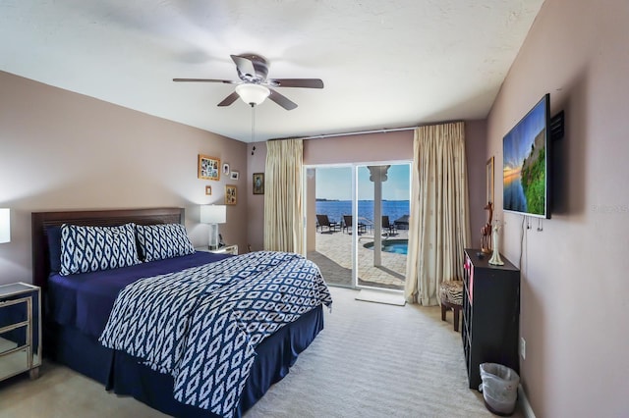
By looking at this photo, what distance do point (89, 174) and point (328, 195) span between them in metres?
3.42

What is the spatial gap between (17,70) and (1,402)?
2679 mm

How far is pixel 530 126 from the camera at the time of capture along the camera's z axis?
1.64 metres

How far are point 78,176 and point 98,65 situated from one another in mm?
1296

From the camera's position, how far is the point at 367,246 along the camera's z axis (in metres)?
5.02

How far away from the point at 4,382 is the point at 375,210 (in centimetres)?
453

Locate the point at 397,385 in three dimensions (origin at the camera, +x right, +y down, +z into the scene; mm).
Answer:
(662, 1406, 2305)

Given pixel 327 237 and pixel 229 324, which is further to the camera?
pixel 327 237

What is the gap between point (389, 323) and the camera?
3502 millimetres

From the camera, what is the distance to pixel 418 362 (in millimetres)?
2635

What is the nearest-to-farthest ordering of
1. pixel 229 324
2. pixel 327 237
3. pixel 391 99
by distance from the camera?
pixel 229 324 → pixel 391 99 → pixel 327 237

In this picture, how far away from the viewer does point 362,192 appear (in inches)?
193

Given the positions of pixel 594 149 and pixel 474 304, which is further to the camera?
pixel 474 304

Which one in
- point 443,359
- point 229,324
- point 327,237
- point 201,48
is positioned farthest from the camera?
point 327,237

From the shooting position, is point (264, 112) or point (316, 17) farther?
point (264, 112)

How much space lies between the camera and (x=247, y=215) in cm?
569

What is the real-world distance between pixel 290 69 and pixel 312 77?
0.24m

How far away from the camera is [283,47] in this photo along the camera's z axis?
2154mm

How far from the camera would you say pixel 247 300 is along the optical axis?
2.03 m

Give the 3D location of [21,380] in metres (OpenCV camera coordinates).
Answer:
(-2.38, 1.39, 2.35)

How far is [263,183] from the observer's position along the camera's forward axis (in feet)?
18.1

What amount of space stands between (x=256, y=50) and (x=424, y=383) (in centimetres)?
294

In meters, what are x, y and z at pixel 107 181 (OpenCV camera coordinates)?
(-2.41, -0.33, 3.37)
